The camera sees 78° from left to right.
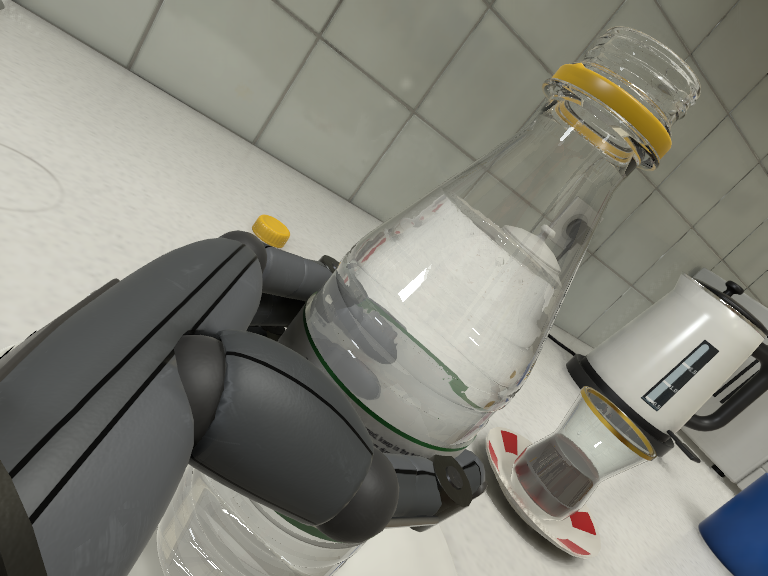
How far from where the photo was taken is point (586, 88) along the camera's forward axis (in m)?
0.100

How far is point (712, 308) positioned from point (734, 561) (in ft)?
0.968

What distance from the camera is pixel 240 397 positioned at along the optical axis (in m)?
0.076

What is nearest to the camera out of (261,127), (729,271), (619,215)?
(261,127)

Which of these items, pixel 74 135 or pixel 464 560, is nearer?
pixel 464 560

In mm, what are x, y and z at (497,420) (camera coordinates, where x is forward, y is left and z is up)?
(417, -99, -116)

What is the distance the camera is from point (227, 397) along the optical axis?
75mm

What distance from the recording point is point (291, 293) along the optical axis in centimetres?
13.7

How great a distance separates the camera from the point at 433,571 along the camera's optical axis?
20.5 centimetres

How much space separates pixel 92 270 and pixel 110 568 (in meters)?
0.222

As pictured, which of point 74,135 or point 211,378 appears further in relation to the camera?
point 74,135

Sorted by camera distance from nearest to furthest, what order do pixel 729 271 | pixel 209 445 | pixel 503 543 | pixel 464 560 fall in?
pixel 209 445, pixel 464 560, pixel 503 543, pixel 729 271

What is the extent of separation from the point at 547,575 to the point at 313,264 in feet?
0.848

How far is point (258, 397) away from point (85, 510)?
0.090 ft

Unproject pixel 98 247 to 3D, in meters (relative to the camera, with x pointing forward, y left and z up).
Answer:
(0.260, 0.156, 0.022)

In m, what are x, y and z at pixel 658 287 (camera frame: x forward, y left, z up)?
(0.991, -0.572, 0.001)

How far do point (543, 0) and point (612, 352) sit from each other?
0.482m

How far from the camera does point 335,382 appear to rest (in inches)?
4.36

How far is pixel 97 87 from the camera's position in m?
0.433

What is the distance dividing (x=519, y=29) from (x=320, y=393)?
2.180ft

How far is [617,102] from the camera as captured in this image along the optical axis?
9.7 cm

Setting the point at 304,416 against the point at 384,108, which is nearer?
the point at 304,416

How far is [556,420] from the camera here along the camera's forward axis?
516mm
